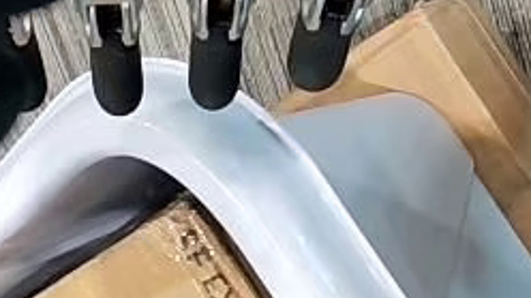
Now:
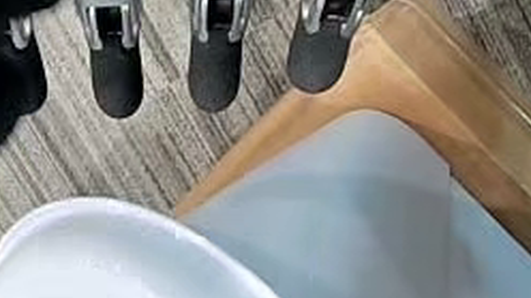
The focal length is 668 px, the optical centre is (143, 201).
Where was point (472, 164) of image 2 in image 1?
[494, 160]
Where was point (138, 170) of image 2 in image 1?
hidden
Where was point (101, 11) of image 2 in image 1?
on the gripper
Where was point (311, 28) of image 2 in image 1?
on the gripper
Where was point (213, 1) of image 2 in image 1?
on the gripper
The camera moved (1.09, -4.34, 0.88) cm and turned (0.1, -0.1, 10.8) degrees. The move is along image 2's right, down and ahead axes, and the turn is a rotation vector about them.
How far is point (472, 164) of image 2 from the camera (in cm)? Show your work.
In image 1: (494, 160)
Lens distortion: small
Without the rotation = (494, 160) rotated by (-0.1, 0.1, -10.8) degrees = (482, 96)
Shift in y = 96 - 164 = -68 px
Pixels from centre = 96 - 201 = -105 px
Depth = (focal length * move down - pixels from centre * move ahead) / shift = (668 * (-4.34) - (-105) * 0.88) / (-68) = (-2899.12 - (-92.4)) / (-68) = -2806.72 / (-68) = 41.3 cm
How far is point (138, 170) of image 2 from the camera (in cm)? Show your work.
In image 1: hidden, so can't triangulate
Depth: about 79.7 cm
